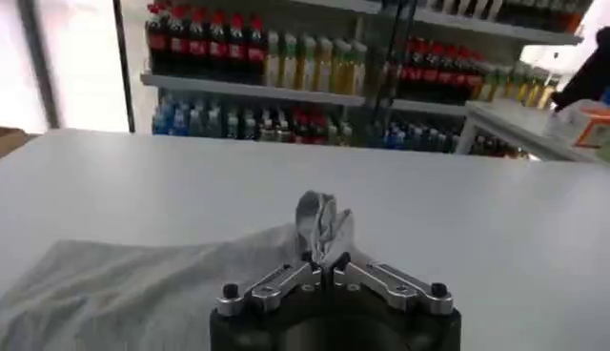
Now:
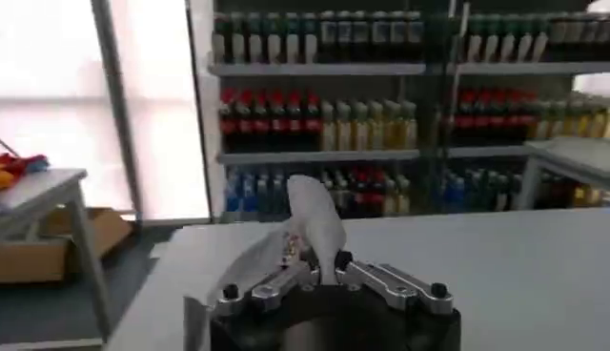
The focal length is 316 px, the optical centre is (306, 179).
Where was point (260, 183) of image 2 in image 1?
[193, 113]
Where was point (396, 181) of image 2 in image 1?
[338, 128]
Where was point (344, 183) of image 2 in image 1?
[285, 124]
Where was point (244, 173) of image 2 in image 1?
[178, 101]
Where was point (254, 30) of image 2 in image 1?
out of view
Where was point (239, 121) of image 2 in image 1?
[170, 38]
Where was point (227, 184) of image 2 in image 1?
[157, 111]
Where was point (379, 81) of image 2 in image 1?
[336, 20]
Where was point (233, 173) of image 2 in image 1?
[165, 101]
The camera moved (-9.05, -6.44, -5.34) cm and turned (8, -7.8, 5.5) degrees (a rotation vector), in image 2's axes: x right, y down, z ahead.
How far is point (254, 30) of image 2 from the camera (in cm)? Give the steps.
In image 1: out of view, so can't triangulate
Depth: about 123.3 cm
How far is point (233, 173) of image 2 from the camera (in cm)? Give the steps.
In image 1: (165, 101)
Lens distortion: small
Without the rotation = (165, 101) rotated by (-8, 7.8, -5.5) degrees = (212, 160)
Parallax in x = 212 - 233 = -21 px
Pixels from centre = 212 - 306 = -94 px
Depth = (focal length * move right - pixels from centre * move ahead) / parallax = (316 * (-9.05) - (-94) * (-5.34)) / (-21) = (-2859.8 - 501.96) / (-21) = -3361.76 / (-21) = 160.1 cm
